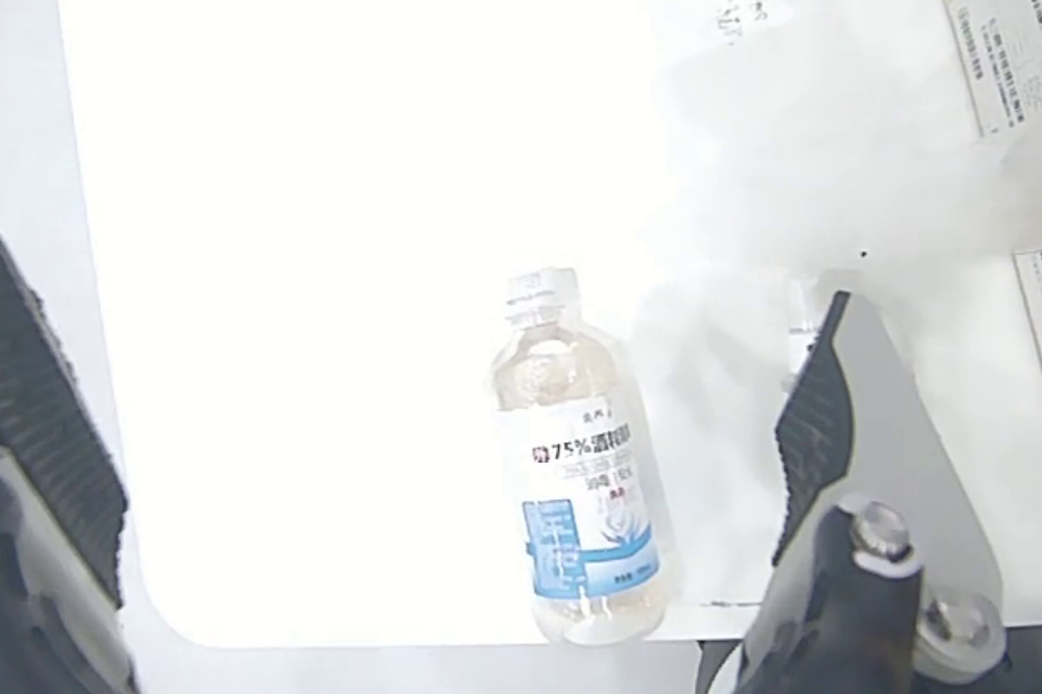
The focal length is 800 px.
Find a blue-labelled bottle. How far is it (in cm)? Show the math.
Position in the image: (582, 480)
Edges: (533, 270), (619, 643)
Size in pixels = sqrt((619 - 533)**2 + (643 - 270)**2) = 383 px
Real size ~ 18.0 cm
Distance = focal length * real size / size in pixels = 800 * 18.0 / 383 = 37.6 cm
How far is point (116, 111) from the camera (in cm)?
51.0
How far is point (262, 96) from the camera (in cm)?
48.0
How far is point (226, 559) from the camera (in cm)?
49.7
